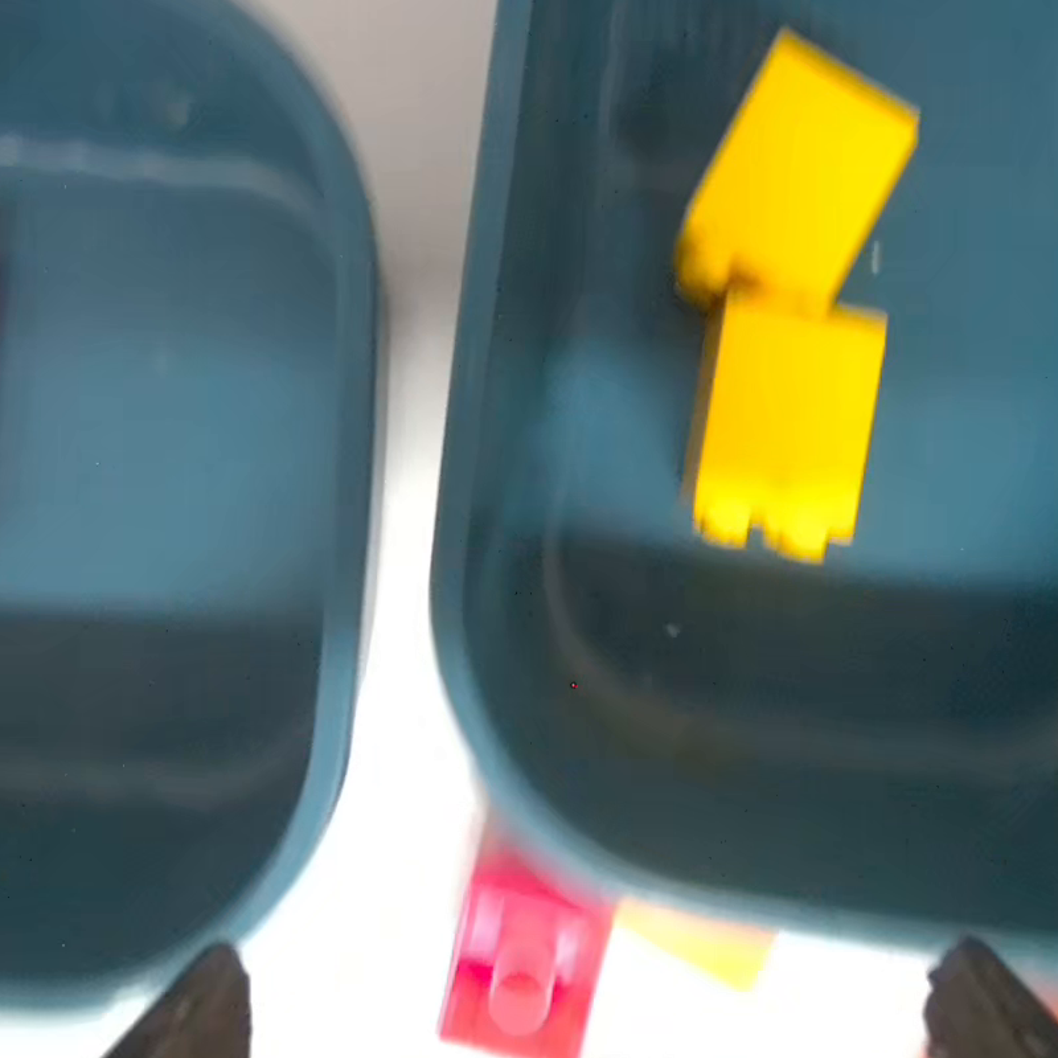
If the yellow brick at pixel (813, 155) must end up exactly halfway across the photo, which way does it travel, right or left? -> left
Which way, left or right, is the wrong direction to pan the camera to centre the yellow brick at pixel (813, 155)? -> left
